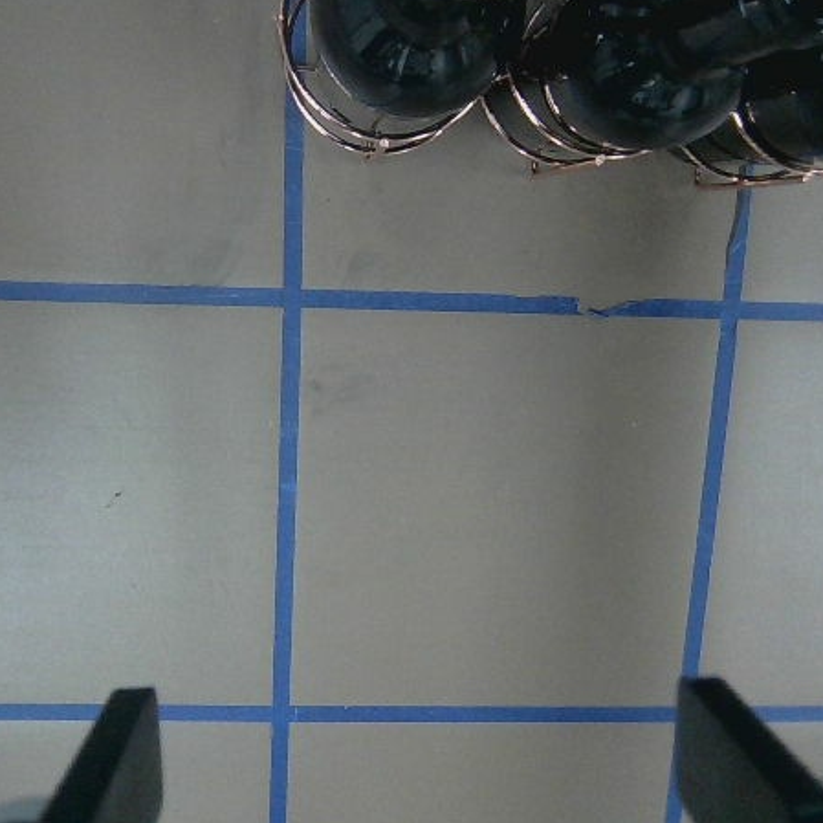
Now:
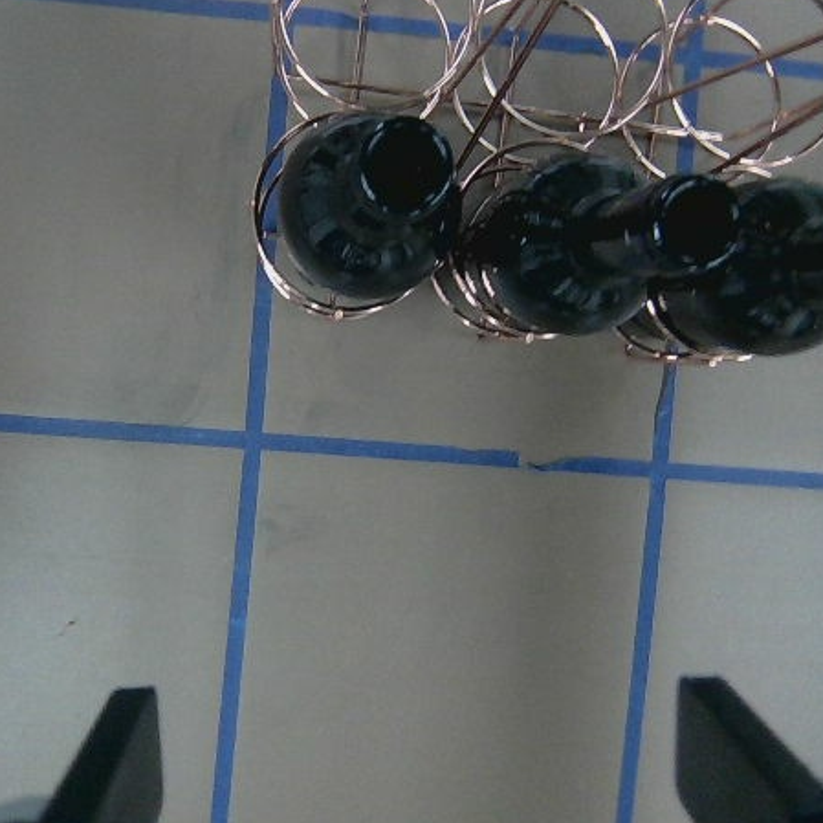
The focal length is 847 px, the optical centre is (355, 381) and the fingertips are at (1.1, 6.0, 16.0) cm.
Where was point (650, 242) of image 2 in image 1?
[776, 5]
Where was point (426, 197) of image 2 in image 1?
out of view
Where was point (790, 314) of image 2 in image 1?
out of view
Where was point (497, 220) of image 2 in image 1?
[566, 19]
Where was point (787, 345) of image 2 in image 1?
out of view
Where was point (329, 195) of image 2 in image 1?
out of view
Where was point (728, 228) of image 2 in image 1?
out of view
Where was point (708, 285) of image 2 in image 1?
[813, 81]
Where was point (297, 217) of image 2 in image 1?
[336, 25]
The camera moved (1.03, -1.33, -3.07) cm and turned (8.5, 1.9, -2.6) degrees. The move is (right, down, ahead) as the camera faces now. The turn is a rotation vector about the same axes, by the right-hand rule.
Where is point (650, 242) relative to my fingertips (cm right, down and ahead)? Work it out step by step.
Match in image 1: (776, 5)
Lens distortion: small
Without the rotation = (776, 5) rotated by (-8.5, -1.9, 2.6) degrees = (734, 169)
Parallax in x = 734 - 650 = 84 px
Pixels from centre = 734 - 355 = 379 px
Depth = (focal length × move right - pixels from centre × move ahead) / parallax = (847 × 1.03 - 379 × (-3.07)) / 84 = (872.41 - (-1163.53)) / 84 = 2035.94 / 84 = 24.2 cm
Right of the camera = (x - centre x) × depth / focal length = (650 - 355) × 24.2 / 847 = 8.4 cm
Down from the camera = (y - centre y) × depth / focal length = (242 - 381) × 24.2 / 847 = -4.0 cm
Offset = (right, down, depth) - fingertips = (8.4, -4.0, 24.2) - (1.1, 6.0, 16.0) = (7.3, -10.0, 8.2) cm
Would closing now pinch that exact spot? no
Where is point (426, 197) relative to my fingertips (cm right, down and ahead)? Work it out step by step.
Match in image 1: out of view, so can't triangulate
Estimated depth ≈ 23.3 cm
Right of the camera = (x - centre x) × depth / focal length = (426 - 355) × 23.3 / 847 = 2.0 cm
Down from the camera = (y - centre y) × depth / focal length = (197 - 381) × 23.3 / 847 = -5.1 cm
Offset = (right, down, depth) - fingertips = (2.0, -5.1, 23.3) - (1.1, 6.0, 16.0) = (0.9, -11.1, 7.3) cm
Would closing now pinch that exact spot? no
